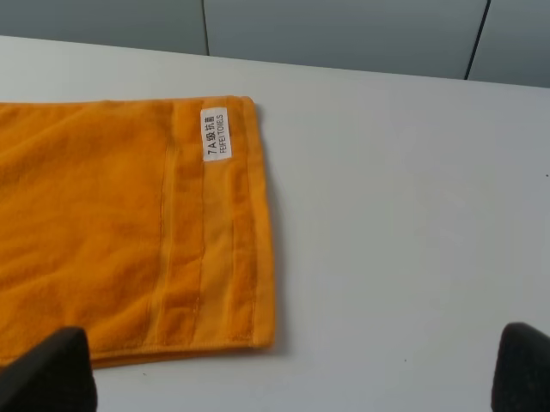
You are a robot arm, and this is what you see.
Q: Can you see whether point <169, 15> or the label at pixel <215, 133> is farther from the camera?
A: point <169, 15>
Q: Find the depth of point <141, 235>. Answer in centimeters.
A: 44.1 cm
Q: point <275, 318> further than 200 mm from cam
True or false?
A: true
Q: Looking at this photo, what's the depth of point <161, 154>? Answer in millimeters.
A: 503 mm
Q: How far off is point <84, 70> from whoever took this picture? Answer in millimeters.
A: 589 mm
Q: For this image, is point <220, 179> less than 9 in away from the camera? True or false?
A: false
